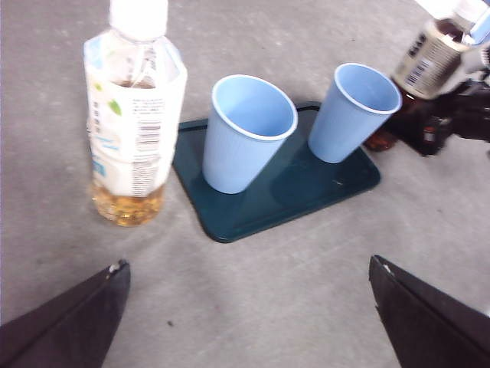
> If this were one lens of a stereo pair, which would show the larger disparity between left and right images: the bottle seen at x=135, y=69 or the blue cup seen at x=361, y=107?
the bottle
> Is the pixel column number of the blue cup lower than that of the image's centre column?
no
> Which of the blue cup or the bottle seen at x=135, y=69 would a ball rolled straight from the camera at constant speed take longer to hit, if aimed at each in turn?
the blue cup
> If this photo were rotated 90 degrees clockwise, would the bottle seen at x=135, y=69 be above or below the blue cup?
above
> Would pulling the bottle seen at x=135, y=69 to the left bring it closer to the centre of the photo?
no
